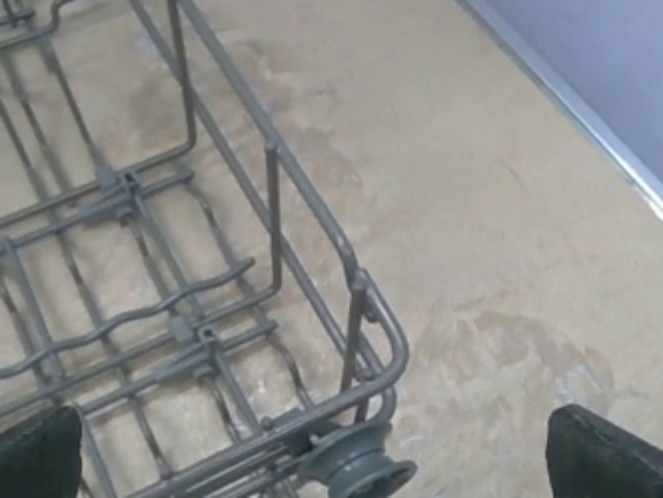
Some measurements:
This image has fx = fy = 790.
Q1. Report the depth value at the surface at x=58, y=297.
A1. It's about 12.8 in away.

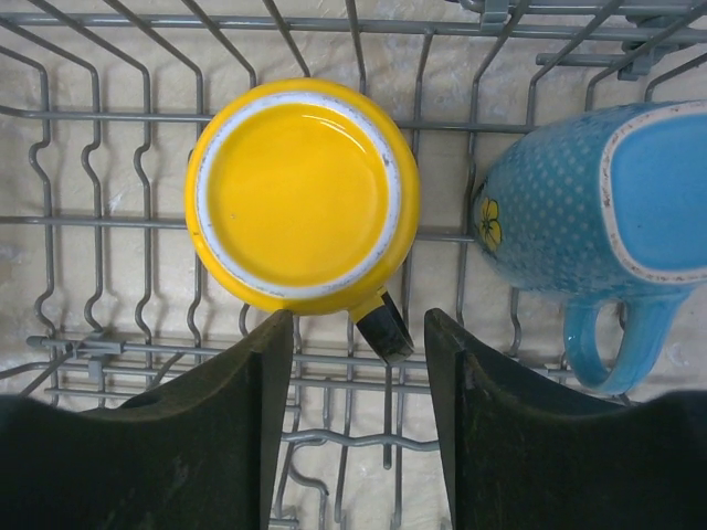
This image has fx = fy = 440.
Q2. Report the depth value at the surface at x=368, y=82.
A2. It's about 8.9 in away.

